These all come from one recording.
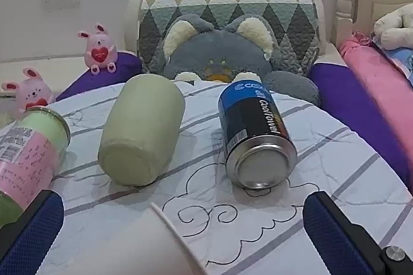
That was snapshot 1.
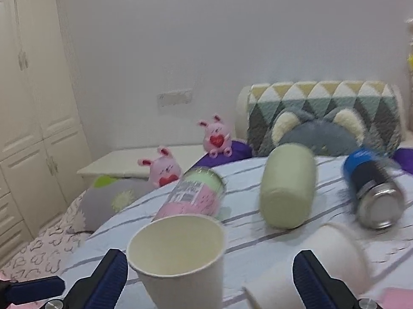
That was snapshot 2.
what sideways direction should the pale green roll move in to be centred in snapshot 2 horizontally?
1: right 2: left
2

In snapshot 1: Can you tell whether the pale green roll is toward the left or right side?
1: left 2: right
1

